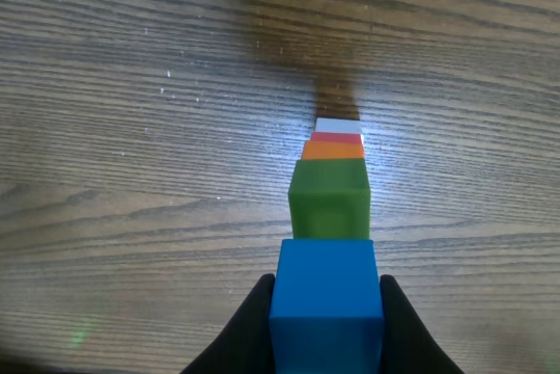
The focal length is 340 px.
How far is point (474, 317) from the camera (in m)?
0.271
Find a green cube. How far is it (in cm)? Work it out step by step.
Pixel: (328, 203)
Opposite edges: (289, 198), (369, 198)
Apparent size = 369 − 289 = 80 px
Physical size ≈ 2.6 cm
Depth = focal length × physical size ÷ apparent size = 340 × 2.6 ÷ 80 = 11.1 cm
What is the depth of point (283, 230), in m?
0.236
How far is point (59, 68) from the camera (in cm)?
19.0
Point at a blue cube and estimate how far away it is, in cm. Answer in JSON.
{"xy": [327, 296], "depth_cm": 8.1}
